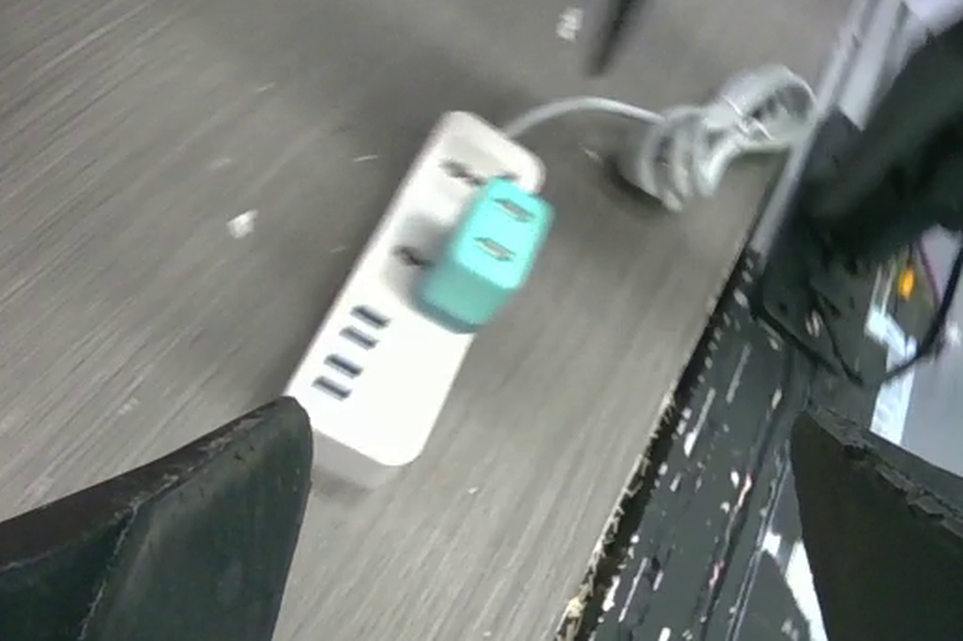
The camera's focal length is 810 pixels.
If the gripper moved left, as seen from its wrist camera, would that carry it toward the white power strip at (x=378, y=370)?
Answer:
yes
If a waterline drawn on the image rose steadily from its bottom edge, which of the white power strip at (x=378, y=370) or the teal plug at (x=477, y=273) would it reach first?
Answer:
the white power strip
